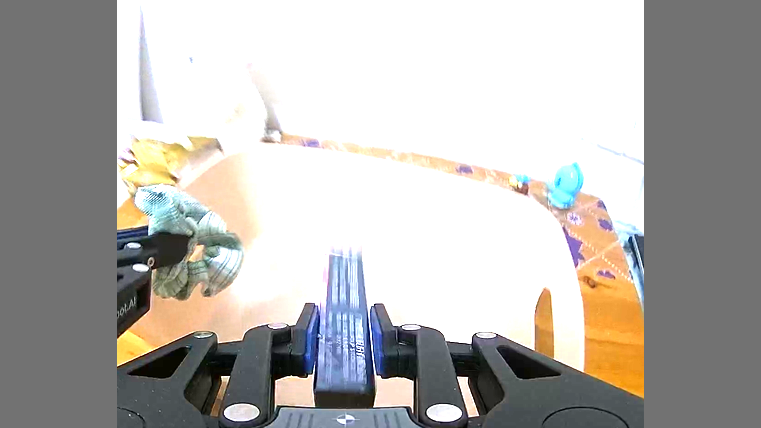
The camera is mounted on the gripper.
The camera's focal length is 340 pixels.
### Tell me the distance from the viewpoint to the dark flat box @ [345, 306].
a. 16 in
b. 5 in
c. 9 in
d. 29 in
b. 5 in

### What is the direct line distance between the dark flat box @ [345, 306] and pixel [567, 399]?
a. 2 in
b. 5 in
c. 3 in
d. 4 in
d. 4 in

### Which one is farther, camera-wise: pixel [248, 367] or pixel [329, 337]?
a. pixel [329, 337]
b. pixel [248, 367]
a. pixel [329, 337]

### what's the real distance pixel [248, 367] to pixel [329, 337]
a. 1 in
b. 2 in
b. 2 in

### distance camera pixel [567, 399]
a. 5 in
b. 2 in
b. 2 in

